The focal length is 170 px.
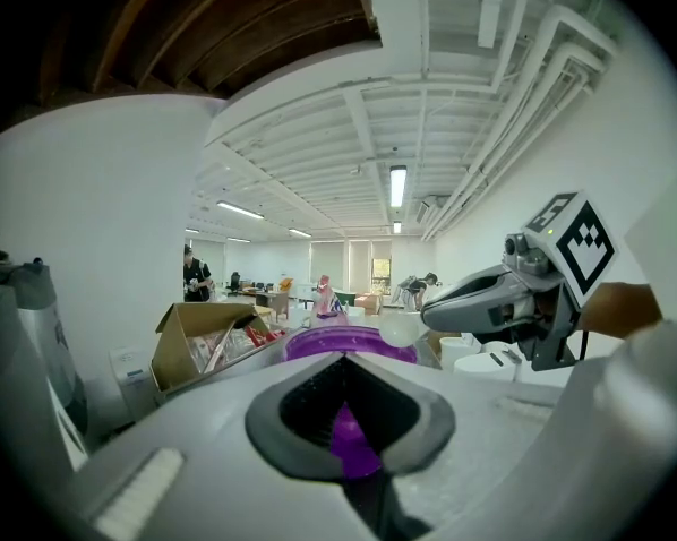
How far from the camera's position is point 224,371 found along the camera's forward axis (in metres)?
0.34

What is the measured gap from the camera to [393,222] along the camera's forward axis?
157.62 inches

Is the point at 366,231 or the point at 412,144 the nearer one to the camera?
the point at 412,144

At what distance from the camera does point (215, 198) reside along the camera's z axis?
302.7 cm

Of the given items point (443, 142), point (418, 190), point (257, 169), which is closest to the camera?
point (443, 142)

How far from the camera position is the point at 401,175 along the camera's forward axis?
1771 millimetres

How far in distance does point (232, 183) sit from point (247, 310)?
2694 millimetres

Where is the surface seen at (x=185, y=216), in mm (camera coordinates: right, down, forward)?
(-1073, -372, 934)

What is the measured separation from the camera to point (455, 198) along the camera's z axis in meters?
2.10

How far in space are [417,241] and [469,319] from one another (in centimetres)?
464.9

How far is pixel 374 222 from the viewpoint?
4.37 metres

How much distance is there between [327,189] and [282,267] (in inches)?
104.14

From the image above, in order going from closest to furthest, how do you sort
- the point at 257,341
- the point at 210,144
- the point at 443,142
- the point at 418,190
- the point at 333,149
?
the point at 257,341 → the point at 210,144 → the point at 443,142 → the point at 333,149 → the point at 418,190

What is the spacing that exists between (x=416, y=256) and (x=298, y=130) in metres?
3.87

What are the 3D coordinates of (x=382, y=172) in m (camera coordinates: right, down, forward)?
(0.618, -1.396, 2.195)

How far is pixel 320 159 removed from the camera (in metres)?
2.04

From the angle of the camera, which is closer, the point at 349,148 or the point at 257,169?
the point at 349,148

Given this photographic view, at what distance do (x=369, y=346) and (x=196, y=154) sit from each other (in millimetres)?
1630

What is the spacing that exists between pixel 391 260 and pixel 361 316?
1.90 m

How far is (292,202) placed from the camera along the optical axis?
3.19m

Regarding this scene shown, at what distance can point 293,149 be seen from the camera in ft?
6.05

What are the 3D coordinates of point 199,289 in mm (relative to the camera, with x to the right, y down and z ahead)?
(-2007, 276, 2088)

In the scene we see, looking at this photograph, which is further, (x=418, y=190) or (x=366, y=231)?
(x=366, y=231)
